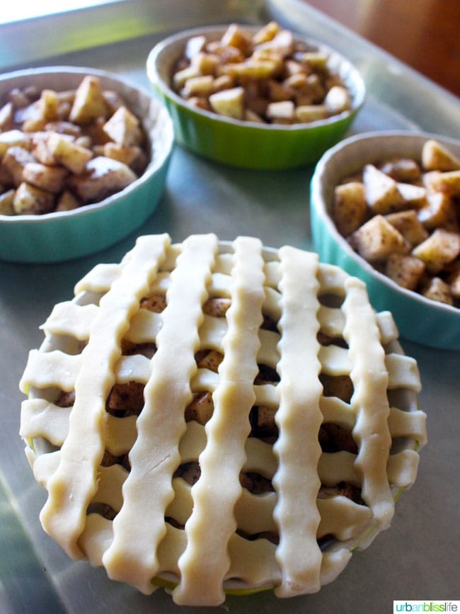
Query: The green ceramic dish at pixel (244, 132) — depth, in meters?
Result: 0.435 metres.
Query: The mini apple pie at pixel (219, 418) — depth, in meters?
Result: 0.277 metres.
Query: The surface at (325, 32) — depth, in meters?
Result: 0.555 metres.
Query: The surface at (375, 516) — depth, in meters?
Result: 0.273 metres.
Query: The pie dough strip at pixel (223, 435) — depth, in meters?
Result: 0.276 metres.
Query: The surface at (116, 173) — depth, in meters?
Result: 0.379 metres.
